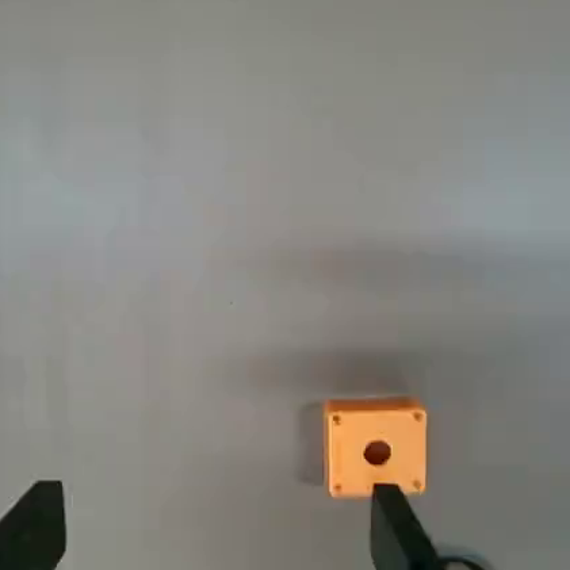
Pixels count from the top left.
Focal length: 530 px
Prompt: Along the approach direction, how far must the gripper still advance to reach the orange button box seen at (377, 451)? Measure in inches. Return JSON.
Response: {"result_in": 10.0}

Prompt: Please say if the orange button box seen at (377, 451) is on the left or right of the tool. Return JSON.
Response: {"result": "right"}

